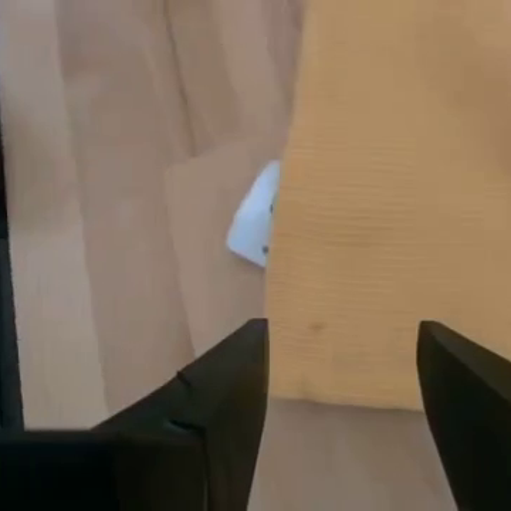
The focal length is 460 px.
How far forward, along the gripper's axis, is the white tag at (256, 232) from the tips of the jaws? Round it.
4 in
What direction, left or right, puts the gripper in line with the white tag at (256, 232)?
left
